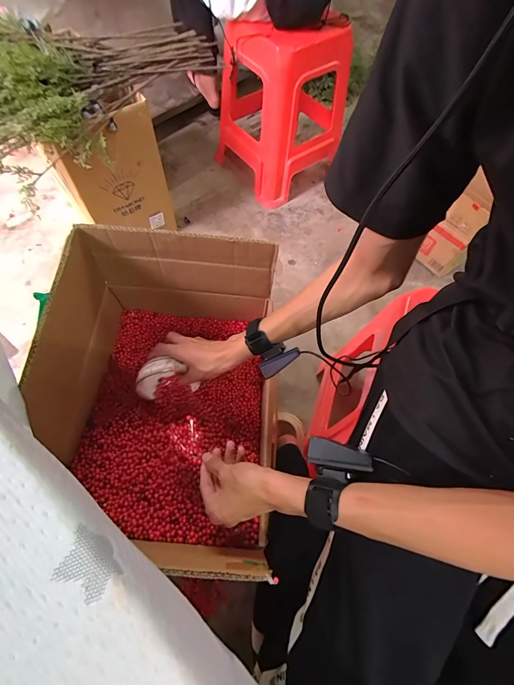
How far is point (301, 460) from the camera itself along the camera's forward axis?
0.751 meters

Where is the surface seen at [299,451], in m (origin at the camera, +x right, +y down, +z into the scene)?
(0.098, 0.248, 0.767)

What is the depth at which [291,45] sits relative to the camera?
3.120 feet

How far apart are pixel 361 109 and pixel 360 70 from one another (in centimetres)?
183.2

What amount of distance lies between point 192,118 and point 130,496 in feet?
5.539

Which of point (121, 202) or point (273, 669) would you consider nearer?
point (273, 669)

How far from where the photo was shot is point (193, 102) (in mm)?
1586

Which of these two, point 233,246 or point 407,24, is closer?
point 407,24

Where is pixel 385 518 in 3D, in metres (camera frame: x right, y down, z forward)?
(0.116, 0.158, 0.300)

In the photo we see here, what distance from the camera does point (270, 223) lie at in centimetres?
129.5

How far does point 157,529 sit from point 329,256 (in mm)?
1032

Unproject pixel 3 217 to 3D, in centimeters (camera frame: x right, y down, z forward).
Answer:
(-100.6, -49.6, 134.1)

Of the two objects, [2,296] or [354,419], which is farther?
[2,296]

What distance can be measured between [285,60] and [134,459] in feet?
3.707

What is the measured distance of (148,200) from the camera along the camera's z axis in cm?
108.4

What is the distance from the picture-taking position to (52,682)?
0.177 m

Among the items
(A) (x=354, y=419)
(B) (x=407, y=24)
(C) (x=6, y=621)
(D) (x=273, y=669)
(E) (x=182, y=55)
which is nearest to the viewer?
(C) (x=6, y=621)

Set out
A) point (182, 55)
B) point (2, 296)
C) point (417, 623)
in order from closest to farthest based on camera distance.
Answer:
point (417, 623), point (182, 55), point (2, 296)

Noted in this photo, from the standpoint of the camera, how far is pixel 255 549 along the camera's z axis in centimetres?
48.5

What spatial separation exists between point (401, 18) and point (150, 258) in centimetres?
43.5

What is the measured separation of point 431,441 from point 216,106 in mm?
1694

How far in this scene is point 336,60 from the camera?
1060mm

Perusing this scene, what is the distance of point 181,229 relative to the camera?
1257 mm
